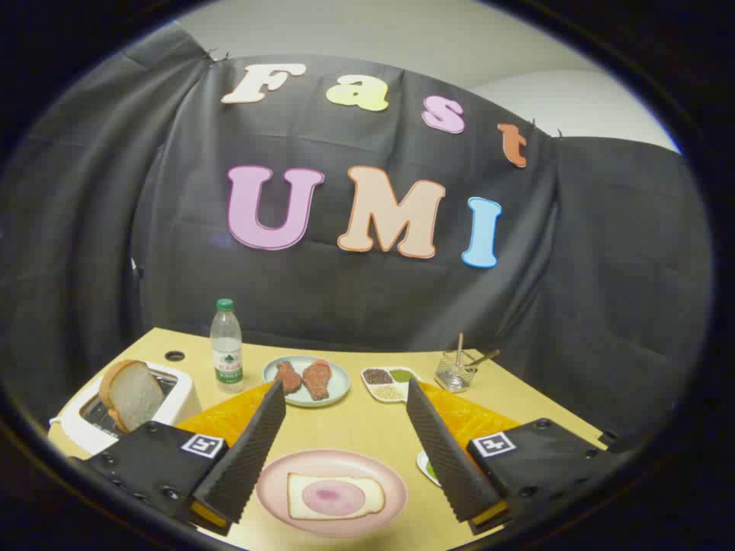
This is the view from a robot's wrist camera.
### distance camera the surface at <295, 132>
75.3 centimetres

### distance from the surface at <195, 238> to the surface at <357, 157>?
66.3 centimetres

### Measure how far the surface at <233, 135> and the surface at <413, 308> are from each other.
104.0 centimetres

